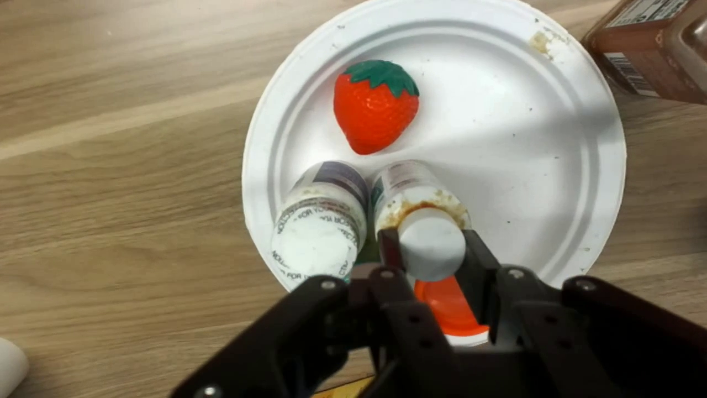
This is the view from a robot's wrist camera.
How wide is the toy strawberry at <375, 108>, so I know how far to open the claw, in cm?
4.3 cm.
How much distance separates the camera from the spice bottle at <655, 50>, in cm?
16.1 cm.
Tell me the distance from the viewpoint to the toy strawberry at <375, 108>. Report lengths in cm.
19.7 cm.
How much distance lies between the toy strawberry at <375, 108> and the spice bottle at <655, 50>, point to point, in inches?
4.6 in.
